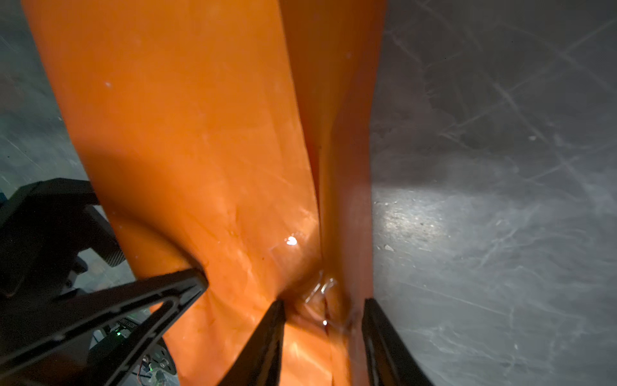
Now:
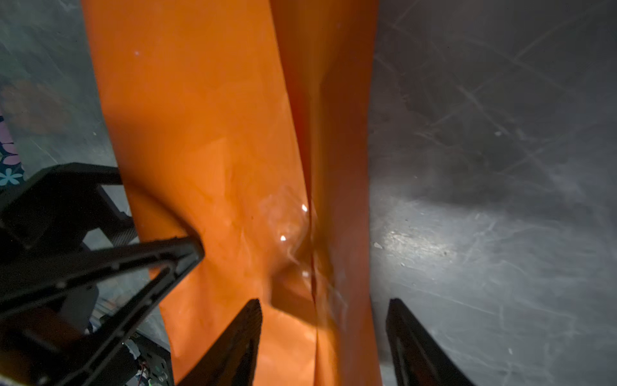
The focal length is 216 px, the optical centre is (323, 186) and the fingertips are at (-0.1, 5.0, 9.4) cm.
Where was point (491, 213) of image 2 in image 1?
[513, 220]
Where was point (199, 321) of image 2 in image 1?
[207, 348]
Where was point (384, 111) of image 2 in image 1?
[404, 108]
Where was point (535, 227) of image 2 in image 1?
[558, 236]
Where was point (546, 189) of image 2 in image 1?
[576, 199]
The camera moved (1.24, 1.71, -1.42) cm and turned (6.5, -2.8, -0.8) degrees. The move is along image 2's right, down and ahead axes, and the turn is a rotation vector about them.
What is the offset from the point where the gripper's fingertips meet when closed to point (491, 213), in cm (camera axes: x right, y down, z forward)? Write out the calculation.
Same point in image 1: (513, 220)
Lens distortion: small
Without the rotation = (513, 220) rotated by (-6.5, 2.8, 0.8) degrees = (537, 251)
Shift in x = 537 - 491 = 46 px
Pixels from centre = 537 - 323 = 214 px
Depth = (focal length · move right - pixels from centre · move ahead) / shift = (216 · 1.24 - 214 · (-1.42)) / 46 = (267.84 - (-303.88)) / 46 = 571.72 / 46 = 12.4 cm
Right of the camera = (x - centre x) · depth / focal length = (491 - 323) · 12.4 / 216 = 9.6 cm
Down from the camera = (y - centre y) · depth / focal length = (213 - 186) · 12.4 / 216 = 1.6 cm
Offset = (right, down, depth) - fingertips = (9.6, 1.6, 12.4) - (-0.1, 5.0, 9.4) = (9.7, -3.4, 3.0) cm
If I closed now, would that point be between the fingertips? no
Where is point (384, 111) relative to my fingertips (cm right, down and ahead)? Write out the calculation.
Same point in image 1: (404, 108)
Lens distortion: small
Without the rotation = (404, 108) rotated by (-6.5, 2.8, 0.8) degrees = (414, 135)
Shift in x = 414 - 384 = 30 px
Pixels from centre = 414 - 323 = 91 px
Depth = (focal length · move right - pixels from centre · move ahead) / shift = (216 · 1.24 - 91 · (-1.42)) / 30 = (267.84 - (-129.22)) / 30 = 397.06 / 30 = 13.2 cm
Right of the camera ≈ 3.7 cm
Down from the camera ≈ -4.3 cm
Offset = (right, down, depth) - fingertips = (3.7, -4.3, 13.2) - (-0.1, 5.0, 9.4) = (3.8, -9.3, 3.8) cm
If I closed now, would that point be between the fingertips? no
